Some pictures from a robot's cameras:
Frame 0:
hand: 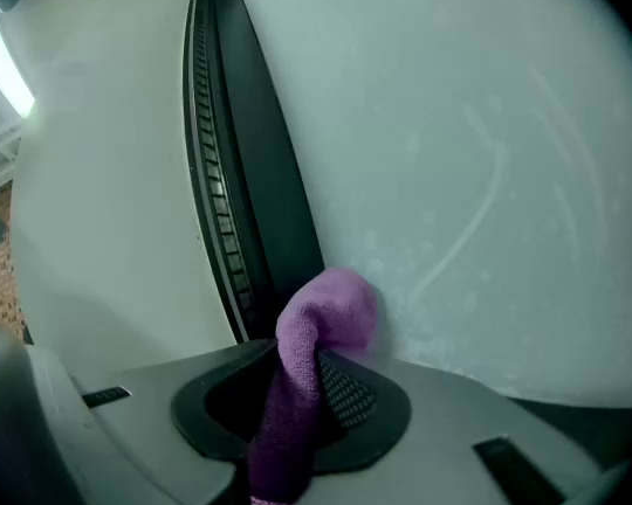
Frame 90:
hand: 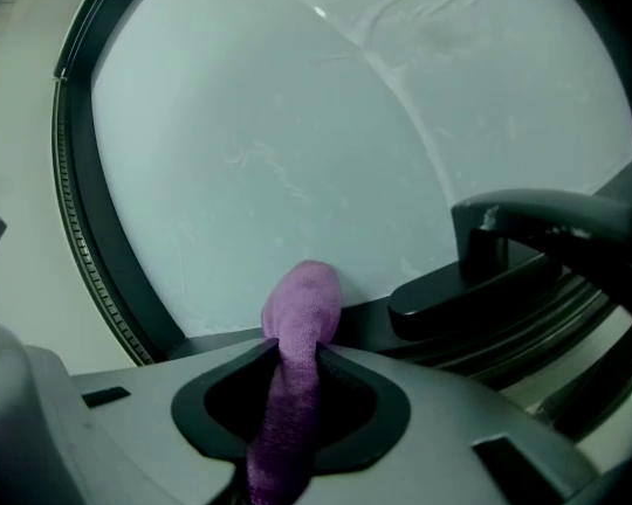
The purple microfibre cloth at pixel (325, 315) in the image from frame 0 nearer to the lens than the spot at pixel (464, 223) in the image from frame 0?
nope
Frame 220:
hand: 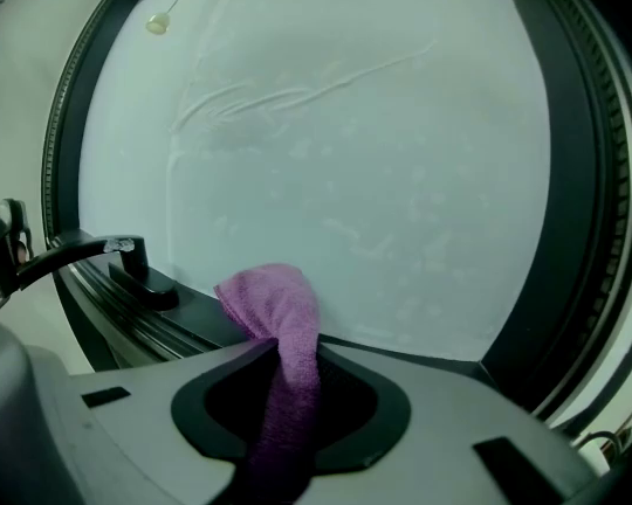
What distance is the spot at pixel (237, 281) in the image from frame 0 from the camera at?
4.7 inches
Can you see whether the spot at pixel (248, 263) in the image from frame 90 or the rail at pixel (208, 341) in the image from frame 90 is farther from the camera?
the rail at pixel (208, 341) in the image from frame 90
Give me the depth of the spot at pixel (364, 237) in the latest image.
5.2 inches
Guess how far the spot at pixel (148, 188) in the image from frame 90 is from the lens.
6.0 inches
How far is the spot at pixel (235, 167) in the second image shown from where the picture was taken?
5.0 inches
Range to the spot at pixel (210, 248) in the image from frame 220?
6.0 inches
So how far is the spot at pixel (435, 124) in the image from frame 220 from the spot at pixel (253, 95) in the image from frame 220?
5.9 inches
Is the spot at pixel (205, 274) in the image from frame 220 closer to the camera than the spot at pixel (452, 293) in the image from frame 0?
nope
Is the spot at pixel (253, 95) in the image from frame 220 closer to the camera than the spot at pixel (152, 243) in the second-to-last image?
yep
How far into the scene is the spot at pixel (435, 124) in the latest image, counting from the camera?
4.1 inches
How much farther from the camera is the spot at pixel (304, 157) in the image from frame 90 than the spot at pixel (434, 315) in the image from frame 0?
1.1 inches
